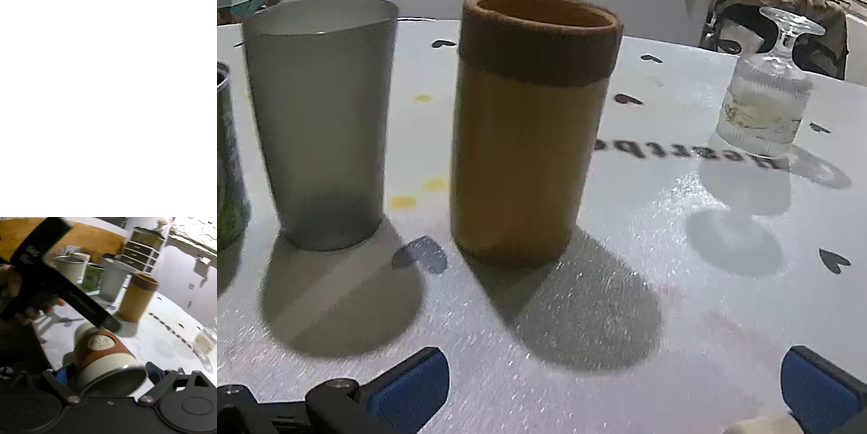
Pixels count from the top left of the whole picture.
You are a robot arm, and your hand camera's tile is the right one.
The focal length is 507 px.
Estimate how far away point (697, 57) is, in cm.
67.4
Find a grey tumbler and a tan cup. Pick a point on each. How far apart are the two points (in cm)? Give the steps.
Grey tumbler: pixel (323, 121), depth ≈ 19.0 cm
Tan cup: pixel (535, 128), depth ≈ 20.8 cm
Gap in the image plane ≈ 9.4 cm
Depth gap = 20.8 − 19.0 = 1.8 cm
Distance = √(gap in the image plane² + depth gap²) = √(9.4² + 1.8²) = 9.6 cm
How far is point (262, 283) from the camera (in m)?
0.199
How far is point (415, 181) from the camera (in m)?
0.293
